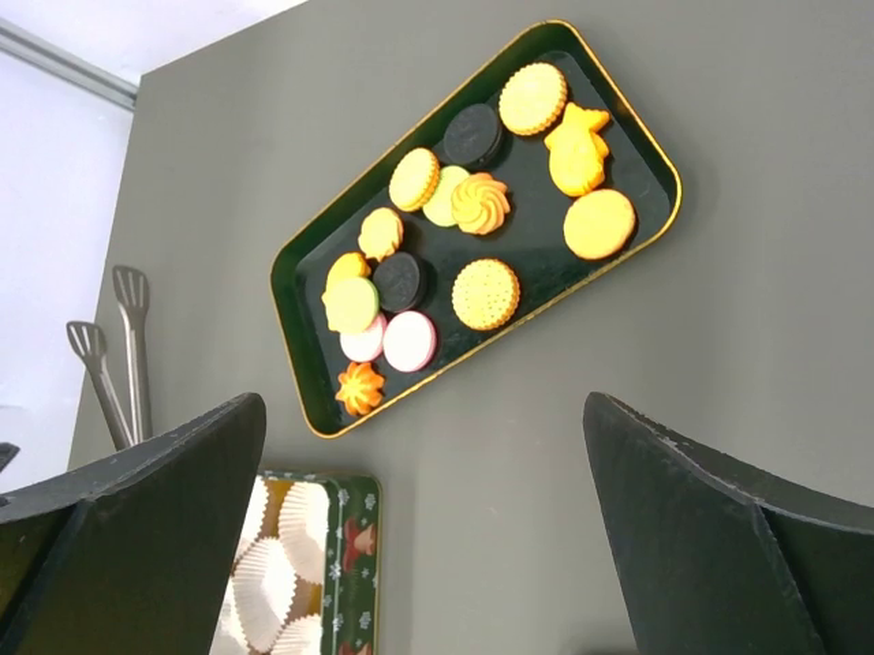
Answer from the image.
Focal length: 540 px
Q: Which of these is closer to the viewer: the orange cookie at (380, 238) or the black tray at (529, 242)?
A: The black tray.
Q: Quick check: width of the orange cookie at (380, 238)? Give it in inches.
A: Around 1.5in.
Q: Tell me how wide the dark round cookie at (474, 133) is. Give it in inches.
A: Around 1.8in.
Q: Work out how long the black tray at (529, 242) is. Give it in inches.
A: Around 12.3in.
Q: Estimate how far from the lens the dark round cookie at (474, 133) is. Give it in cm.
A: Around 38.1cm.
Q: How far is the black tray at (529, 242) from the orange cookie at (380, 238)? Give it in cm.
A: Around 11.8cm.
